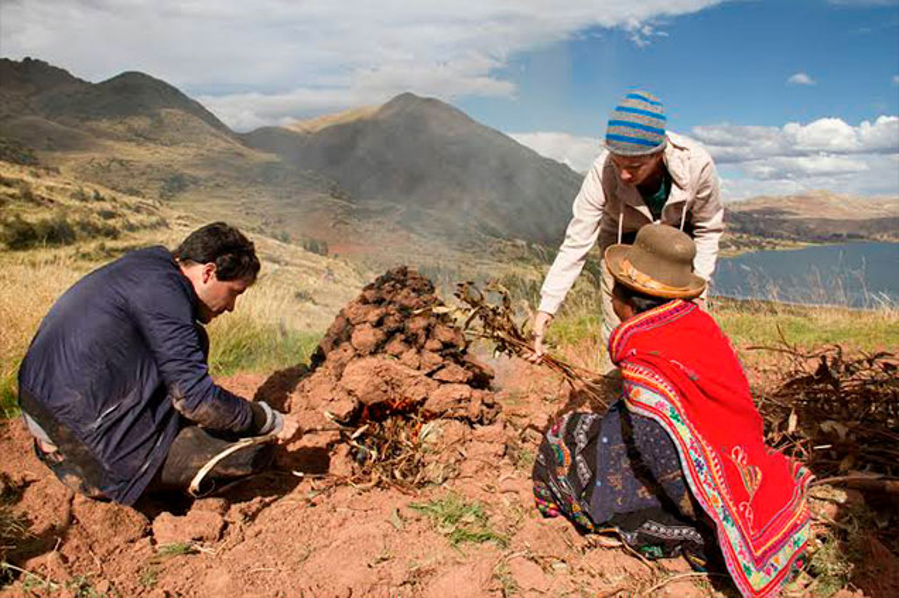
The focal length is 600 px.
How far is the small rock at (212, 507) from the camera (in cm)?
297.7
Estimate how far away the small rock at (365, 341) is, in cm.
384.0
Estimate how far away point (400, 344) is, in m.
3.80
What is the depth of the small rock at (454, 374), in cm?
379.3
